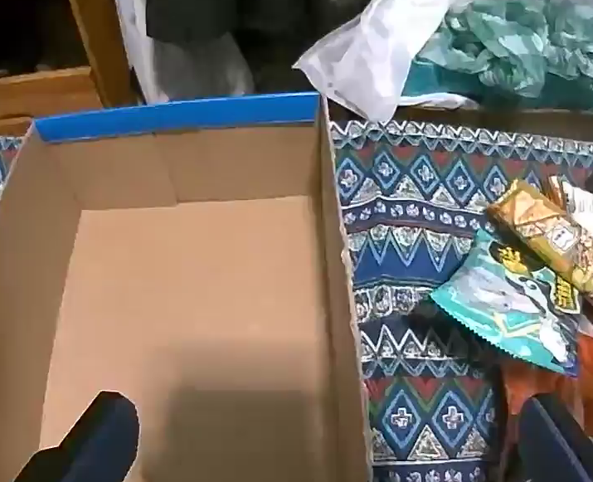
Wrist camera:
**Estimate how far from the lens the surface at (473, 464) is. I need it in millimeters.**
The camera is 299 mm from the surface at (473, 464).

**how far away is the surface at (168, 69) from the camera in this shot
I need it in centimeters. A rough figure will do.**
Somewhere near 75 cm.

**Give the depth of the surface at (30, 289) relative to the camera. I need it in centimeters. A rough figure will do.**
Approximately 35 cm.

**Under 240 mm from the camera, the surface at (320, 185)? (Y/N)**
N

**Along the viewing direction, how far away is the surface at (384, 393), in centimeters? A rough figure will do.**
Estimated at 32 cm.

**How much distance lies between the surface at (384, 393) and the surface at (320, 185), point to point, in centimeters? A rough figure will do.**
It comes to 18 cm.

